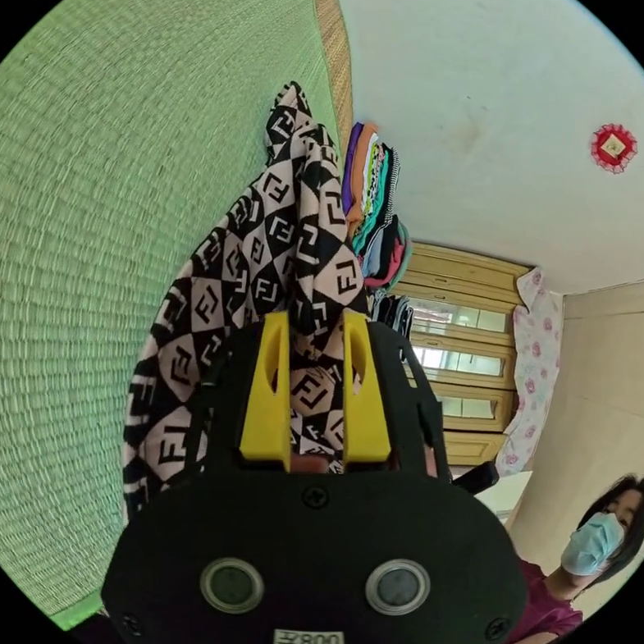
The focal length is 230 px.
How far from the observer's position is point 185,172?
9.6cm

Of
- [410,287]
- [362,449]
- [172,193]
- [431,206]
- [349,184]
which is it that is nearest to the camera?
[362,449]

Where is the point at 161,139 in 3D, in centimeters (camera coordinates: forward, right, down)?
(7.3, -7.6, -8.7)

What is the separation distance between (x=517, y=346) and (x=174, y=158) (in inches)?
91.76

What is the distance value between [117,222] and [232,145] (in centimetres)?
10.1

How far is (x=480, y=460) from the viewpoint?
1657 millimetres

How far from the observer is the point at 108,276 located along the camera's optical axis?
0.070 meters

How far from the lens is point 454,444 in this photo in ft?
5.617

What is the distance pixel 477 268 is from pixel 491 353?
75.9cm

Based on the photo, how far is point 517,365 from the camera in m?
1.570

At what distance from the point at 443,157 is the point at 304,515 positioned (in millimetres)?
1308

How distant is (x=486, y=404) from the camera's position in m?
1.719

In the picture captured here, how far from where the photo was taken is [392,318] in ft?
4.596

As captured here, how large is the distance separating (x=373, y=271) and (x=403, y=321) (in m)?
0.364

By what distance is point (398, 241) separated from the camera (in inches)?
54.83

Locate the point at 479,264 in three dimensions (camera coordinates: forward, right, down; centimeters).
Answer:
(172.5, 137.9, -49.8)

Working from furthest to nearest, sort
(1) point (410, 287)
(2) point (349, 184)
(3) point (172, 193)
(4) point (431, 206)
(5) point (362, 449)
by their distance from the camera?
(1) point (410, 287) → (4) point (431, 206) → (2) point (349, 184) → (3) point (172, 193) → (5) point (362, 449)

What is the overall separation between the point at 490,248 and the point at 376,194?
4.893 ft

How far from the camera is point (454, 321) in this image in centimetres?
180.4

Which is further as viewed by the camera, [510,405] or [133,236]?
[510,405]

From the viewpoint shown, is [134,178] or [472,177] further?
[472,177]

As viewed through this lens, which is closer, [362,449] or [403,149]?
[362,449]

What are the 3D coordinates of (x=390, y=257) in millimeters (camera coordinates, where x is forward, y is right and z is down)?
(1386, 427, -404)
